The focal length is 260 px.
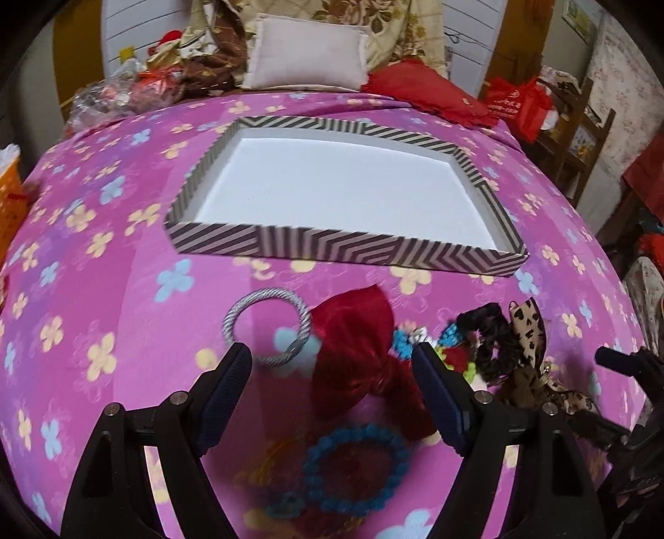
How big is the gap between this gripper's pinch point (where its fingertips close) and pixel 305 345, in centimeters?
3.8

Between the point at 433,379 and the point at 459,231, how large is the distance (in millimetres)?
213

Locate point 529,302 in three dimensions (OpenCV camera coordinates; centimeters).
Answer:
(14.9, 1.8, 15.0)

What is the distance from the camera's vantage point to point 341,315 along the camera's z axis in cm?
14.3

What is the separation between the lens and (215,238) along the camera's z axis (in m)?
0.175

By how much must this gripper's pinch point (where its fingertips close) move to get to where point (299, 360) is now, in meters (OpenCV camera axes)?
(-0.021, 0.018, 0.026)

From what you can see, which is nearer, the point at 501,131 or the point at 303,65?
the point at 501,131

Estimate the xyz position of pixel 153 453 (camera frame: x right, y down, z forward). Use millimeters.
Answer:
(-114, 111, 103)

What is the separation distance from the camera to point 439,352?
14.5 centimetres

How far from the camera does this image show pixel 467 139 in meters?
0.458

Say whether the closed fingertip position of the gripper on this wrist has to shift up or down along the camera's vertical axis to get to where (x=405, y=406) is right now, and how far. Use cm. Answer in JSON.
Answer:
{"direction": "down", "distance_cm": 4.5}

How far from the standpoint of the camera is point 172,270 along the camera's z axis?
18.2cm

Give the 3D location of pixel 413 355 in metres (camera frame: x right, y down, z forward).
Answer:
(0.037, 0.035, 0.110)

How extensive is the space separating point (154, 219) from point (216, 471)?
0.234m

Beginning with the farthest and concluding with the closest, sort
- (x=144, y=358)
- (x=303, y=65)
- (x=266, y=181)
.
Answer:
(x=303, y=65)
(x=266, y=181)
(x=144, y=358)

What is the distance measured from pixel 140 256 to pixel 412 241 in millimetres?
234

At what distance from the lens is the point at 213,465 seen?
0.109m

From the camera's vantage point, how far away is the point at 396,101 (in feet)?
1.632

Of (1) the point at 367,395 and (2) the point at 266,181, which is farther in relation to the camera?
(2) the point at 266,181

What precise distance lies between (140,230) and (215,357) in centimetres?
16.3

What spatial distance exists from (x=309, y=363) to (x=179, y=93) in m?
0.874

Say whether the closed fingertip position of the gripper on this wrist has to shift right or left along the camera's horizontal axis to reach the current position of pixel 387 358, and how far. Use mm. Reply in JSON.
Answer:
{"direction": "right", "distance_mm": 33}

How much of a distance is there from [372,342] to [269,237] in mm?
101

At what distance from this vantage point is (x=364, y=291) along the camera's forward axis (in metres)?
0.146

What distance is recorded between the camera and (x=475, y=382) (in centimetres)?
15.1

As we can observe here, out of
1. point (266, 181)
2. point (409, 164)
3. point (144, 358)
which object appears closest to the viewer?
point (144, 358)
